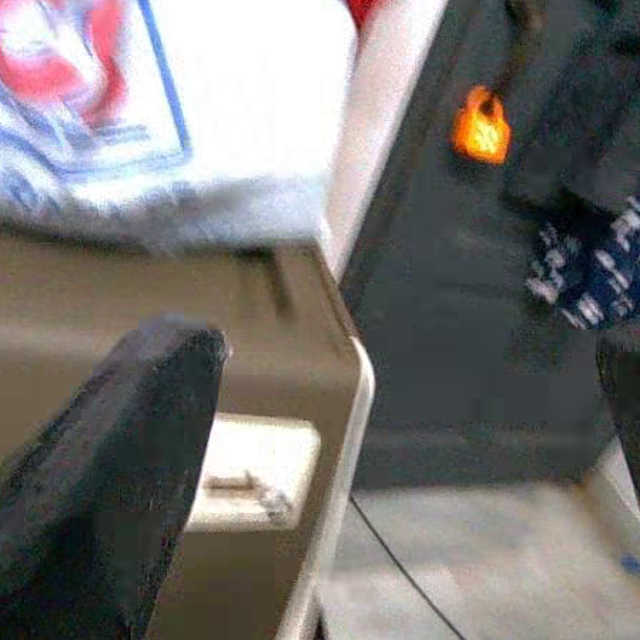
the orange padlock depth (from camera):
767 mm
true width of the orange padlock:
79 mm
